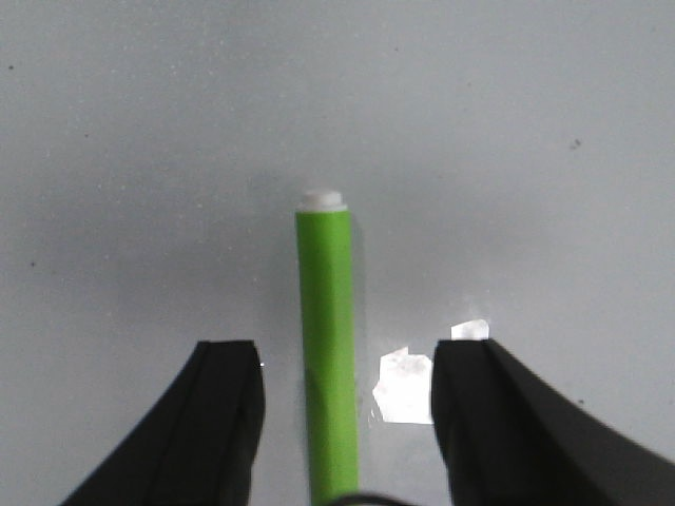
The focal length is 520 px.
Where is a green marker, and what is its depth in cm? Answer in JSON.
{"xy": [322, 216], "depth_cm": 15.2}
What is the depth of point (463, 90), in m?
0.160
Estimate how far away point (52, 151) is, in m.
0.162
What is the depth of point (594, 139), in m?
0.162
